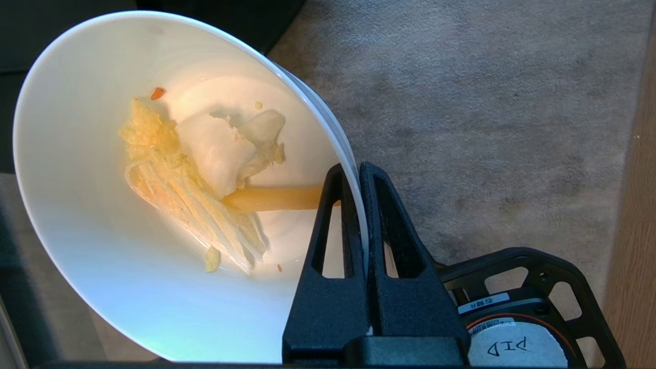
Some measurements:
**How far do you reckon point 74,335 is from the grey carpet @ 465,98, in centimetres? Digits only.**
143.7

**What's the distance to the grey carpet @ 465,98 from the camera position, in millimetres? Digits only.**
707

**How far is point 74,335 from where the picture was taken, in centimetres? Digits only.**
117.2

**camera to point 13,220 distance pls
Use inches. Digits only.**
41.0

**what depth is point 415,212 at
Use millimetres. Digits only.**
810

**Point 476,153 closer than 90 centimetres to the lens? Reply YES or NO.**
YES.

